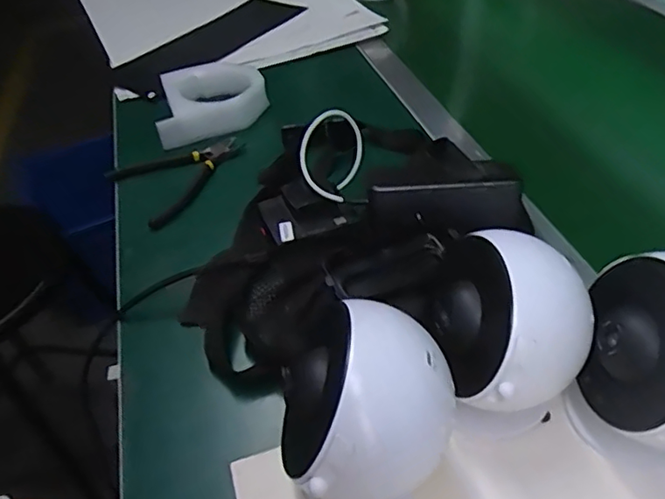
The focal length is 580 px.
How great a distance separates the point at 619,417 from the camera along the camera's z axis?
0.32 metres

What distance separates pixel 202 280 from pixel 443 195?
0.705 ft

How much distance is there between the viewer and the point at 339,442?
27.3 cm

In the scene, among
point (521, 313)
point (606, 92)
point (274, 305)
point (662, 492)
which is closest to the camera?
point (521, 313)

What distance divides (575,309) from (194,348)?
288 millimetres

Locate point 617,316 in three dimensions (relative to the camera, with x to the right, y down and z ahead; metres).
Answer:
(0.163, 0.038, 0.329)

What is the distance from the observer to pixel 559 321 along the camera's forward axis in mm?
315

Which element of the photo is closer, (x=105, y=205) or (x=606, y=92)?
(x=105, y=205)

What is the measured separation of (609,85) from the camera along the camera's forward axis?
207.9 centimetres

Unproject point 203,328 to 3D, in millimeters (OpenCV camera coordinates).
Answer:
(-106, 65, 471)

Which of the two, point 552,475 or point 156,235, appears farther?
point 156,235

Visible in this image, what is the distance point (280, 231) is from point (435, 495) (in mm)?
246

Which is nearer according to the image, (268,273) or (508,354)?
(508,354)

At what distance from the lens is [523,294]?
311 millimetres

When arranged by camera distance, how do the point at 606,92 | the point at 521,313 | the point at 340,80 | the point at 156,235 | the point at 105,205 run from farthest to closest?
the point at 606,92
the point at 340,80
the point at 105,205
the point at 156,235
the point at 521,313

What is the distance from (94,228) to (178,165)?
11.4 cm

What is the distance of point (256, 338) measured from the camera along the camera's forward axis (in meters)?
0.46

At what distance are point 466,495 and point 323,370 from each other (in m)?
0.12

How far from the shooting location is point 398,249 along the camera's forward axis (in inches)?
18.44

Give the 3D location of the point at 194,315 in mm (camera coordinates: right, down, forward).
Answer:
(-114, 55, 478)

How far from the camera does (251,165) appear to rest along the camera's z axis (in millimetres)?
623

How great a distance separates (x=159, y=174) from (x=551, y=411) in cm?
46.5

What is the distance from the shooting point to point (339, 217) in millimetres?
499
